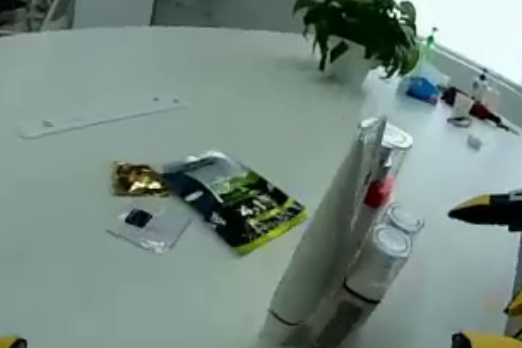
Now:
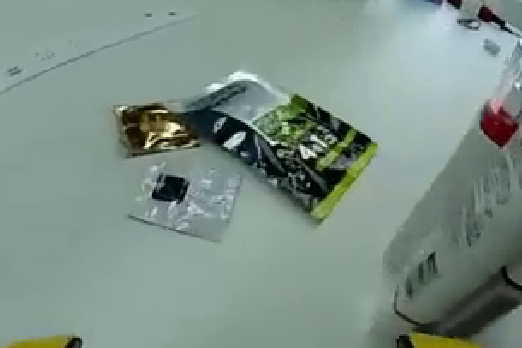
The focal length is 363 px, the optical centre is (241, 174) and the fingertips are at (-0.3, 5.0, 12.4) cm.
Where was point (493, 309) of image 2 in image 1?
[346, 315]
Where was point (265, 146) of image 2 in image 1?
[215, 202]
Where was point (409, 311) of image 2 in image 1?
[284, 314]
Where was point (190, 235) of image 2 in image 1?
[146, 251]
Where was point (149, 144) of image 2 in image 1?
[132, 190]
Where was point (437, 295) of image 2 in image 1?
[302, 302]
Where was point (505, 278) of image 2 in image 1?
[346, 288]
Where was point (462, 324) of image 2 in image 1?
[328, 332]
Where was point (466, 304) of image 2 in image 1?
[324, 310]
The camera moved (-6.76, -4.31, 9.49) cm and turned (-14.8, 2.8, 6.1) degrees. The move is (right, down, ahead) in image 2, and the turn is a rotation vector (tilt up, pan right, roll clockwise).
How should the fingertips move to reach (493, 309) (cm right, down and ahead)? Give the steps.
Match in image 1: (346, 315)
Lens distortion: too large to triangulate
Depth ≈ 14.5 cm
Right of the camera ≈ 13.1 cm
Down from the camera ≈ 7.0 cm
Offset = (right, down, depth) − fingertips = (13.1, 7.0, 14.5) − (-0.3, 5.0, 12.4) = (13.4, 2.0, 2.1) cm
Would closing now pinch that exact spot? no
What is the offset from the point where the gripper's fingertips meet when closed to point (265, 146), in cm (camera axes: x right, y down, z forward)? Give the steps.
Match in image 1: (215, 202)
Lens distortion: small
Without the rotation = (215, 202) rotated by (14.8, -2.8, -6.1) degrees = (195, 111)
Disparity in x = 195 − 265 = -70 px
Pixels from centre = 195 − 241 = -46 px
Depth = (focal length × move right − pixels from centre × move ahead) ÷ disparity = (363 × (-6.76) − (-46) × 9.49) ÷ (-70) = (-2453.88 − (-436.54)) ÷ (-70) = -2017.34 ÷ (-70) = 28.8 cm
Right of the camera = (x − centre x) × depth ÷ focal length = (265 − 241) × 28.8 ÷ 363 = 1.9 cm
Down from the camera = (y − centre y) × depth ÷ focal length = (146 − 174) × 28.8 ÷ 363 = -2.2 cm
Offset = (right, down, depth) − fingertips = (1.9, -2.2, 28.8) − (-0.3, 5.0, 12.4) = (2.2, -7.2, 16.4) cm
Would closing now pinch that exact spot? no
